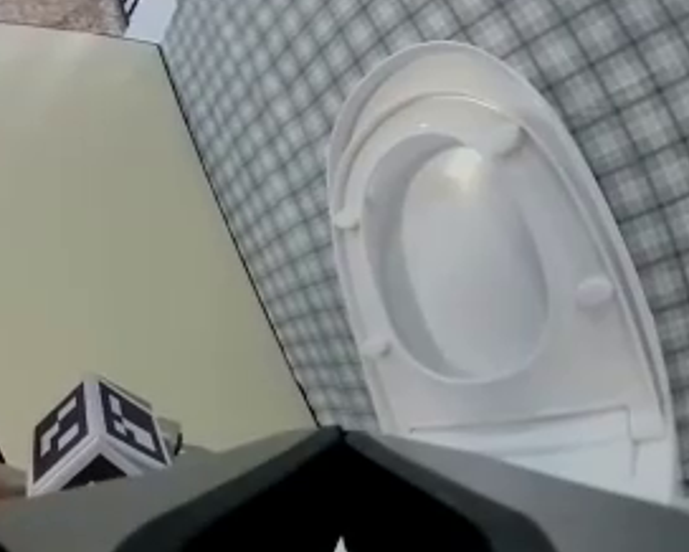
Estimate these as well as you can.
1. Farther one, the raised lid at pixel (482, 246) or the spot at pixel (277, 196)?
the spot at pixel (277, 196)
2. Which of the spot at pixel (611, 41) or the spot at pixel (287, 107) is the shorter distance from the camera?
the spot at pixel (611, 41)
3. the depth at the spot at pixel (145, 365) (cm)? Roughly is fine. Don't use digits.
ninety-four centimetres
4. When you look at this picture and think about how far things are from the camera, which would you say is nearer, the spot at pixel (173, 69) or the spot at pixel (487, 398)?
the spot at pixel (487, 398)
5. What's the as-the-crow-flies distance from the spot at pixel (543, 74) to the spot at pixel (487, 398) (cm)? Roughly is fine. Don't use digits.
fifty-one centimetres
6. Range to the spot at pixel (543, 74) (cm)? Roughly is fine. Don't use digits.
fifty-four centimetres
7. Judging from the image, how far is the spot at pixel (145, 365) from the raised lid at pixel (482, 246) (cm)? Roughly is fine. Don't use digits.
eighty-nine centimetres
